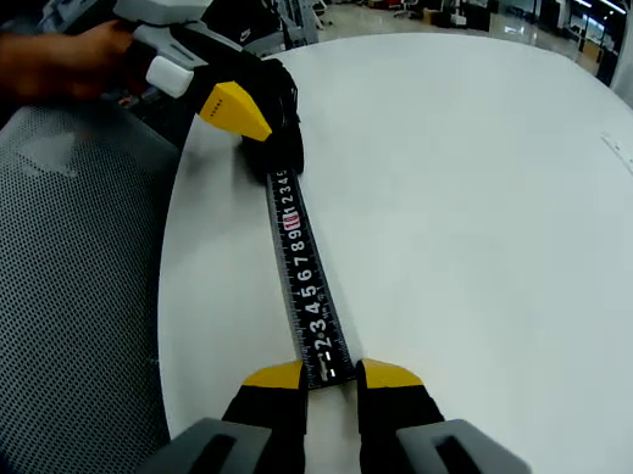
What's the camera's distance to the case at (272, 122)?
~0.164 metres.
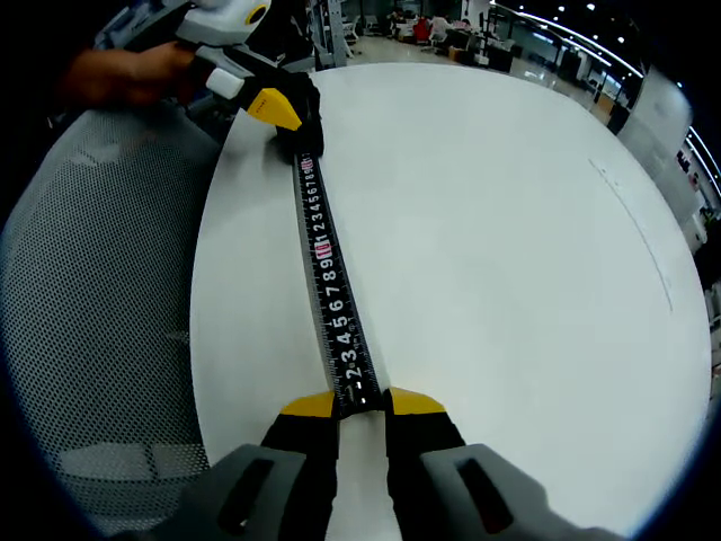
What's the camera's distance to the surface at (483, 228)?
~0.172 metres.
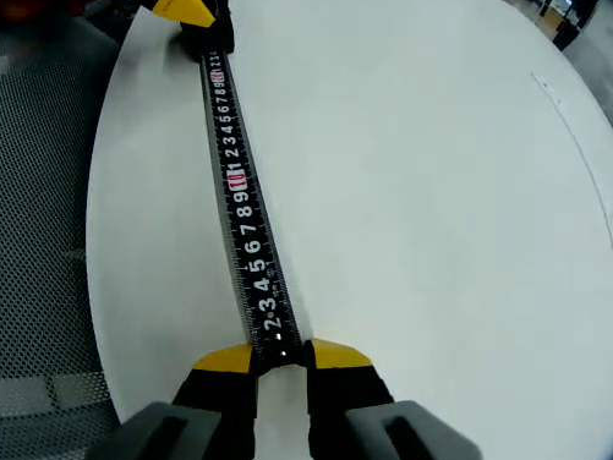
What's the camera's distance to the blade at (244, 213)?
~0.137 metres.
